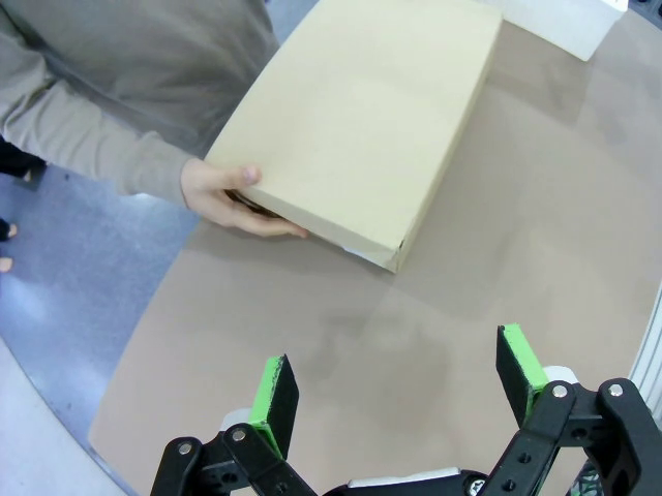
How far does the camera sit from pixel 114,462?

0.426 meters

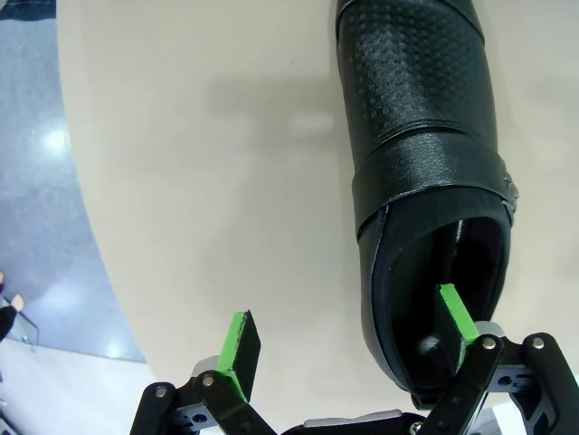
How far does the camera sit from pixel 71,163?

1.175 meters

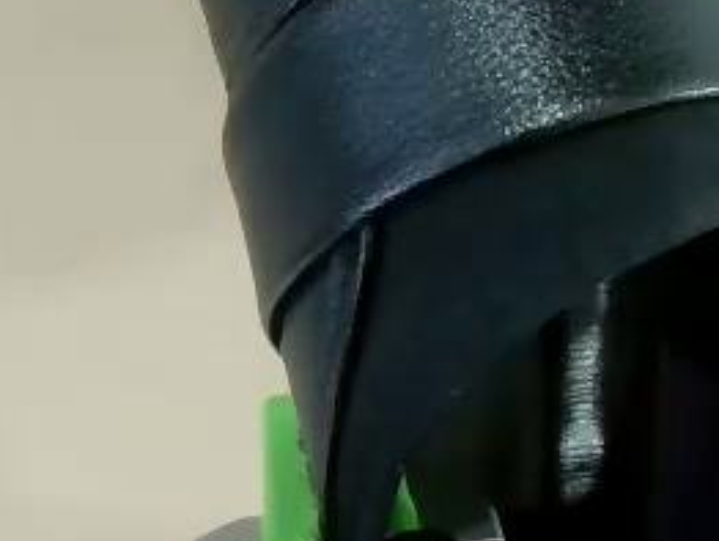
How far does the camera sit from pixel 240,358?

0.437 meters

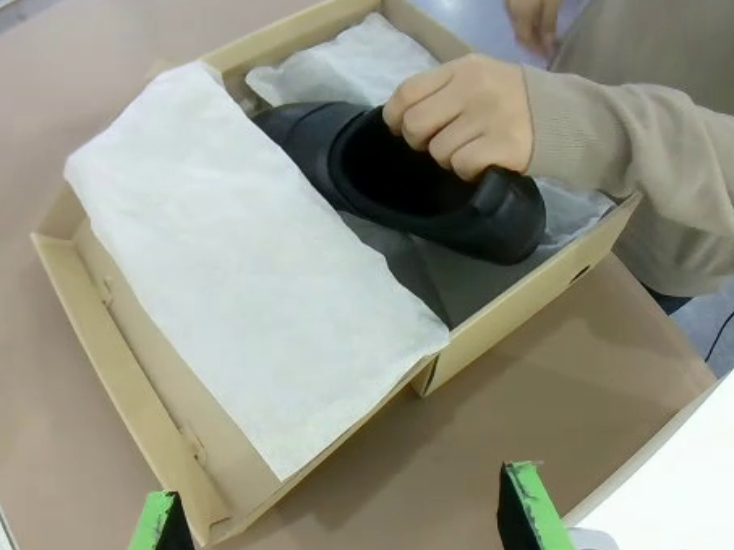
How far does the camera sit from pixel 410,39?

0.541 meters

